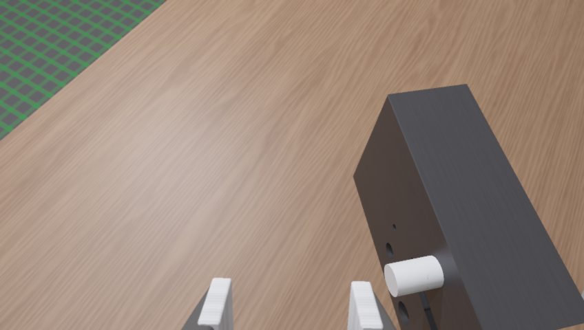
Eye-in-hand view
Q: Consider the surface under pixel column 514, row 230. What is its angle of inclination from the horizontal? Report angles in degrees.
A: about 0°
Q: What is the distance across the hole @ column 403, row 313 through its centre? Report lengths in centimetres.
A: about 1.4 centimetres
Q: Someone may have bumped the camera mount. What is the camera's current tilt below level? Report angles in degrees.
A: about 61°
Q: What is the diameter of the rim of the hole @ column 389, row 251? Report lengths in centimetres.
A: about 1.1 centimetres
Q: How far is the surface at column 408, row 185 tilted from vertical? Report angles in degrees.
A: about 0°
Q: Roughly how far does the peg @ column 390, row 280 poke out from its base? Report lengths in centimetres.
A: about 2.2 centimetres
